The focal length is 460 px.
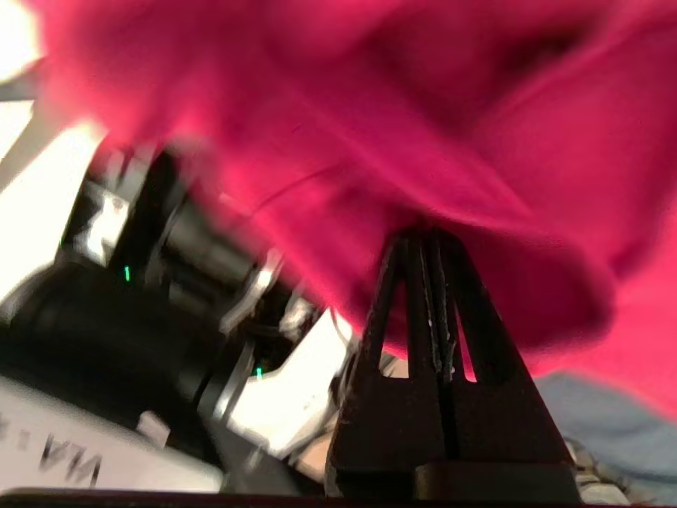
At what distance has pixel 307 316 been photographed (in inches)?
26.14

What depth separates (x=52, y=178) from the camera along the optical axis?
56.8cm

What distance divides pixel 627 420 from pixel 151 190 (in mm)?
566

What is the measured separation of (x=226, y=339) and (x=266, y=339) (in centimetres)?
31.7

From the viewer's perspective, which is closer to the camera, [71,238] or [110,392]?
[110,392]

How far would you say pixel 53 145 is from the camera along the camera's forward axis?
1.797 ft

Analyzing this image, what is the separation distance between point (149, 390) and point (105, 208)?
37.3 centimetres

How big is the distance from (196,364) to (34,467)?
0.416 ft

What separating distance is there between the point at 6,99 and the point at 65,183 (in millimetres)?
111

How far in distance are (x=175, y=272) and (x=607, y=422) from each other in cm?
57.3

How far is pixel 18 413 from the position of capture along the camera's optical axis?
256 mm

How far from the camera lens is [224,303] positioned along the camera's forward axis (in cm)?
67.4

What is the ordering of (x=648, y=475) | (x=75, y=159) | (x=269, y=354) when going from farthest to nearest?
(x=269, y=354) > (x=75, y=159) > (x=648, y=475)

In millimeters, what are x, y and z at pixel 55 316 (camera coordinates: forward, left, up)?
(330, 193, -43)

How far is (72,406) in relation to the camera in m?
0.271

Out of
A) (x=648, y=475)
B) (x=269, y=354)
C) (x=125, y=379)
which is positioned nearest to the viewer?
(x=648, y=475)

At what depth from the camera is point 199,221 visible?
0.607m

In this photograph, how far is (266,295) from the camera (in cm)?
68.6

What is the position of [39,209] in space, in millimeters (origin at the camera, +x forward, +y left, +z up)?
(590, 363, 55)

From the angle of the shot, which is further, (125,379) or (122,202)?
(122,202)

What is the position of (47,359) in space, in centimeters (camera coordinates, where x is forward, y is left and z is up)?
(28.8, 17.3, -6.3)

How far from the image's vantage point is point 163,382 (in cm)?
32.9

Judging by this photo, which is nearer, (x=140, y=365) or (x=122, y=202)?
(x=140, y=365)
